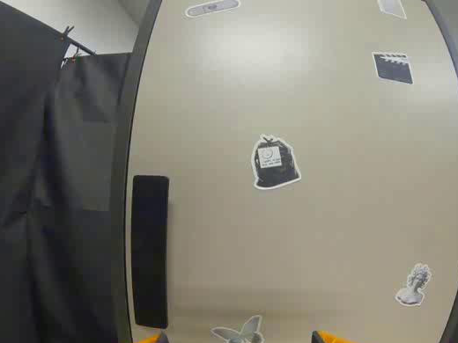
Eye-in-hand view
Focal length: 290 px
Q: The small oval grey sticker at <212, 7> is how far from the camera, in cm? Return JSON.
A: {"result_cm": 23.7}
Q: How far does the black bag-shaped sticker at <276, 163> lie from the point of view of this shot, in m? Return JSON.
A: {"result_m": 0.246}
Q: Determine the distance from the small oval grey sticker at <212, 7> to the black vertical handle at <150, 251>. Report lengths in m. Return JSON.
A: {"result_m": 0.300}
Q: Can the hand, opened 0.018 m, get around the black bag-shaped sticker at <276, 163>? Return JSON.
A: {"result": false}
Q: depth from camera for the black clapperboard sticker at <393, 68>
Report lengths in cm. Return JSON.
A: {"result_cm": 23.6}
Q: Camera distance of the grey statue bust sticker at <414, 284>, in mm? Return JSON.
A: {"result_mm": 252}
